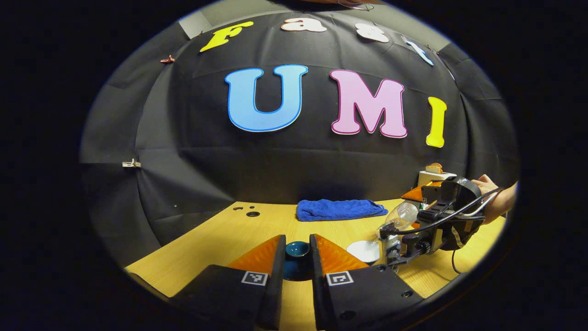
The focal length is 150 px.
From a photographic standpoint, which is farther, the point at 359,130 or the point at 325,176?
the point at 325,176

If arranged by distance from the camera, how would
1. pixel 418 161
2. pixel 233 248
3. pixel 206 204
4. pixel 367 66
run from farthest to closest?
1. pixel 206 204
2. pixel 418 161
3. pixel 367 66
4. pixel 233 248

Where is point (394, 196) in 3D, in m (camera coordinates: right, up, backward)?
(0.484, -0.161, -0.617)

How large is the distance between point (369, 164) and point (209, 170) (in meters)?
0.691

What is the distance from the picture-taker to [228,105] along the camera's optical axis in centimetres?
48.7

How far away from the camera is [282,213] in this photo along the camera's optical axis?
56.2 centimetres

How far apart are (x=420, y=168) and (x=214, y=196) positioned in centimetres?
103.5

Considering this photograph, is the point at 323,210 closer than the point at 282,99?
No

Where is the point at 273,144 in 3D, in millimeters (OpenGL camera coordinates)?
(-89, 104, -547)

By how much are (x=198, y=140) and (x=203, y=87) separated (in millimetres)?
279

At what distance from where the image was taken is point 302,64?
450 mm

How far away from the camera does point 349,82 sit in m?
0.468

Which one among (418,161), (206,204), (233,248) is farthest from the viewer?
(206,204)

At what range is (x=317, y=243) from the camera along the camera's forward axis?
115 mm

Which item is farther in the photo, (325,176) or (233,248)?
(325,176)

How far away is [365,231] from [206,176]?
684 millimetres

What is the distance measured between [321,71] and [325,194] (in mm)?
587

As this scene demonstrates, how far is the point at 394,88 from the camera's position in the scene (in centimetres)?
46.2

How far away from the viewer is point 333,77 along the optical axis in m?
0.465

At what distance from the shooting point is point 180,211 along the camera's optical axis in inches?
24.53

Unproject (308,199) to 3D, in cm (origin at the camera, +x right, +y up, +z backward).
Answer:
(4.9, -15.4, -64.8)

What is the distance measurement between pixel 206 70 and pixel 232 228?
0.753 metres

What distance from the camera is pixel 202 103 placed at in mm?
482
